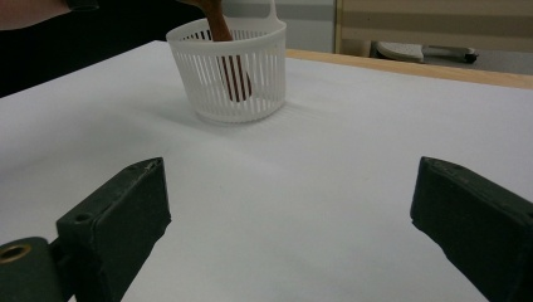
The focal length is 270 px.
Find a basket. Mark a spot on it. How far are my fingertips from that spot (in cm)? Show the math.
Where the fingertips would meet: pixel (287, 166), depth: about 11.2 cm
Basket: pixel (234, 74), depth: about 27.9 cm
Forward = object depth - fingertip depth = 27.9 - 11.2 = 16.7 cm
Right of the fingertips: about -4.1 cm
Down from the fingertips: about -8.4 cm
Straight-line distance = sqrt(forward^2 + right^2 + down^2) = sqrt(16.7^2 + (-4.1)^2 + (-8.4)^2) = 19.1 cm
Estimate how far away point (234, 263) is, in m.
0.18
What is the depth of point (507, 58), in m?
1.67
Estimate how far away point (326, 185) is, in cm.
22.7
